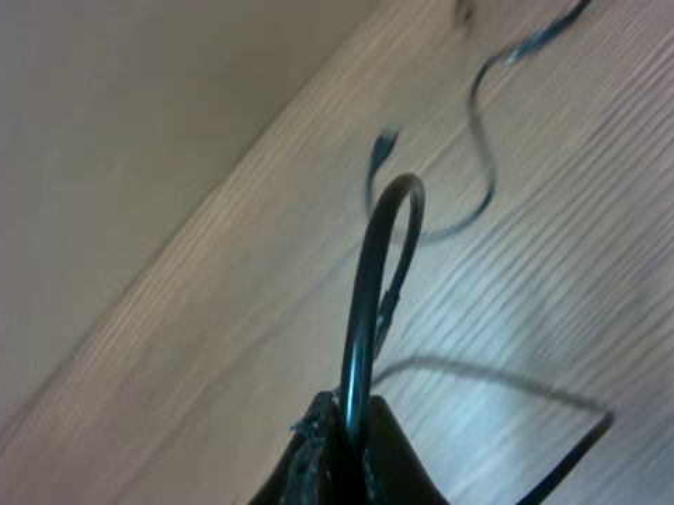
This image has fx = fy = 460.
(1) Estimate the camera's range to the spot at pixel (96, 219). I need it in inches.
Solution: The camera is 17.3 inches from the spot at pixel (96, 219).
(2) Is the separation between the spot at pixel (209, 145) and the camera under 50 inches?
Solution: yes
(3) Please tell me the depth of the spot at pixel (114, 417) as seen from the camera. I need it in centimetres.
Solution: That's 50.9 centimetres.
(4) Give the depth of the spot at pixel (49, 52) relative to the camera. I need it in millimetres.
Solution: 318 millimetres or so.
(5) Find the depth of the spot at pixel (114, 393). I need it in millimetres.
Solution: 515 millimetres or so.
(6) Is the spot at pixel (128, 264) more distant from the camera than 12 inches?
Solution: yes
